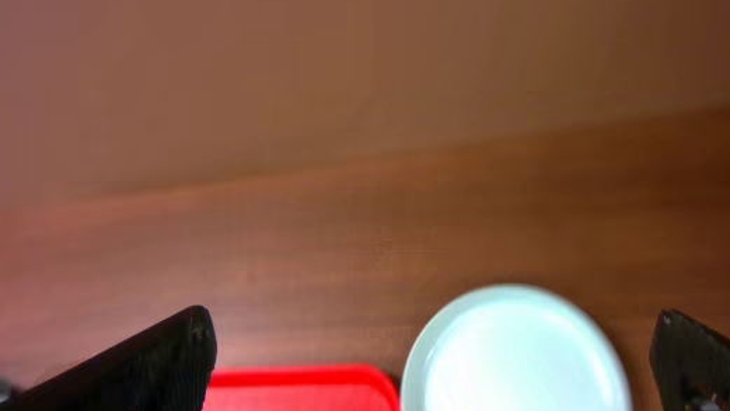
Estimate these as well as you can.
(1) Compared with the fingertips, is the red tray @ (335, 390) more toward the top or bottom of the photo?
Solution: The red tray @ (335, 390) is nearer the bottom of the photo than the fingertips.
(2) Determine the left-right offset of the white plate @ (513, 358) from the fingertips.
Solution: 2.8 inches to the right, more or less.
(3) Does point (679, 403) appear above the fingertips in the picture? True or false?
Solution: False.
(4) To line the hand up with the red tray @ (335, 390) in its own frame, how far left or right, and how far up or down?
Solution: It's 3.7 inches to the left and 12.1 inches down.
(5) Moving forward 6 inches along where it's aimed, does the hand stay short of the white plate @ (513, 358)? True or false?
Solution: true
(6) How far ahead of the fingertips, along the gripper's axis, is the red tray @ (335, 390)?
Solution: 9.1 inches from the fingertips.
